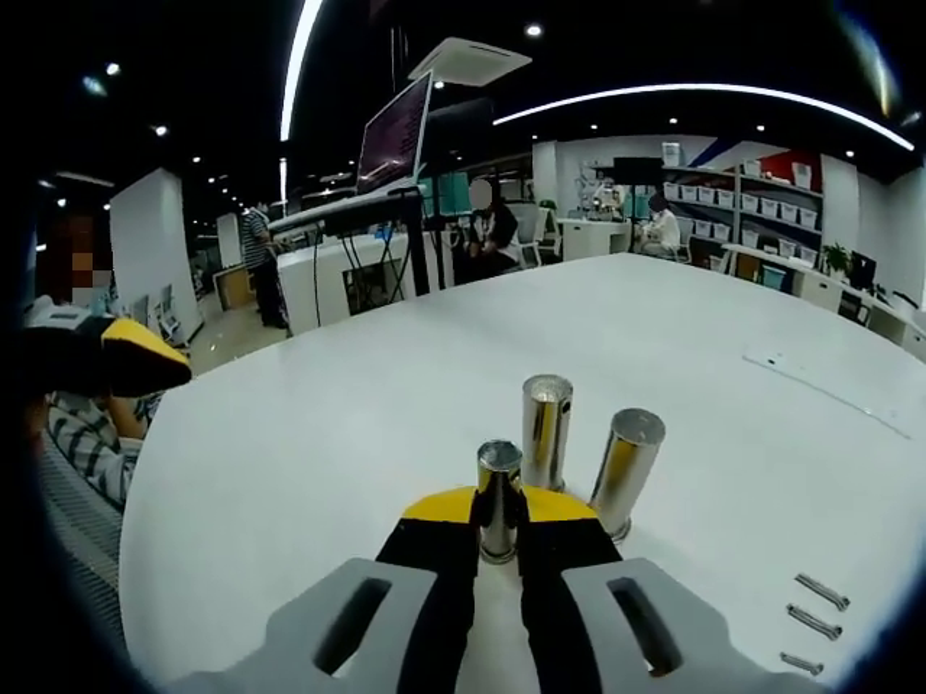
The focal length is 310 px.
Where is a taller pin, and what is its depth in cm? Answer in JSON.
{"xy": [549, 425], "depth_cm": 11.4}
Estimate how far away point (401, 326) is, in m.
0.366
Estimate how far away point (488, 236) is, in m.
2.161
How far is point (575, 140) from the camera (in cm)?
469.8
